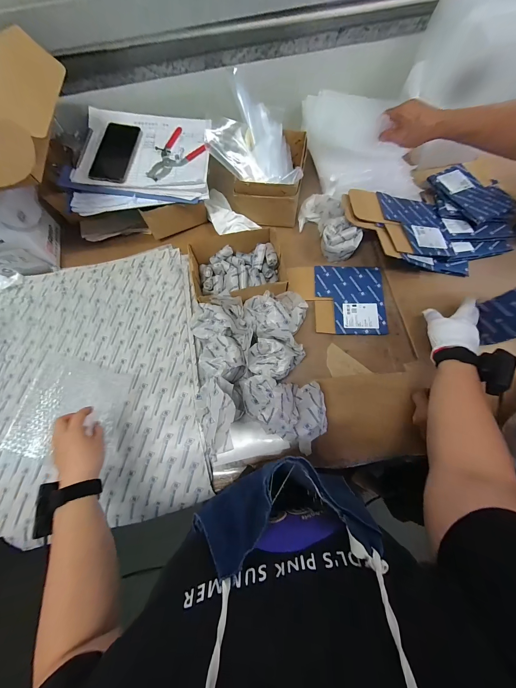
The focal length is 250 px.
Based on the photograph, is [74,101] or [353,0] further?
[74,101]

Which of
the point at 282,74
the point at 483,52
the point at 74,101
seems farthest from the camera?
the point at 282,74

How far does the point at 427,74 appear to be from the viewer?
0.591 metres

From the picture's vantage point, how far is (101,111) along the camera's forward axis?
60.5 centimetres

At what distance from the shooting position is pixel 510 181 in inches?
35.10

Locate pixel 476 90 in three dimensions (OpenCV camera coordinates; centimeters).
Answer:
(48.5, -56.3, 55.1)

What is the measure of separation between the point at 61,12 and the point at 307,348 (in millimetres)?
753

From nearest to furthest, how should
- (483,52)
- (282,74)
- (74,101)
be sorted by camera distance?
(483,52), (74,101), (282,74)

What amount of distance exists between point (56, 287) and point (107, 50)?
1.693 ft

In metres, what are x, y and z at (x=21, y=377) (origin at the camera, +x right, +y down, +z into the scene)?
(-0.533, 0.076, 0.561)

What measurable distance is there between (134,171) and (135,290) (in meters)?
0.267

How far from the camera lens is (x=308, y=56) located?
70.1 cm

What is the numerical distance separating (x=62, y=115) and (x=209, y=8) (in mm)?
391

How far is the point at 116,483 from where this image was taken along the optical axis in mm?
492

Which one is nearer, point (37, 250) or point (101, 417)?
point (101, 417)

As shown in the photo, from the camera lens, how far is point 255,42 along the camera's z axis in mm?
554

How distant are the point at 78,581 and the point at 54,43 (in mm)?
889

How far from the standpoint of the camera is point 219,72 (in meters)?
0.582

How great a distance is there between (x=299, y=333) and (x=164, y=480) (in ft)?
1.344

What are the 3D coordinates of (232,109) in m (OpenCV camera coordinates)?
(-0.065, -0.603, 0.640)

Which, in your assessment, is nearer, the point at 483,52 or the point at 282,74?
the point at 483,52

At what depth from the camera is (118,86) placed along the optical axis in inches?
22.82

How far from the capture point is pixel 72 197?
0.564m
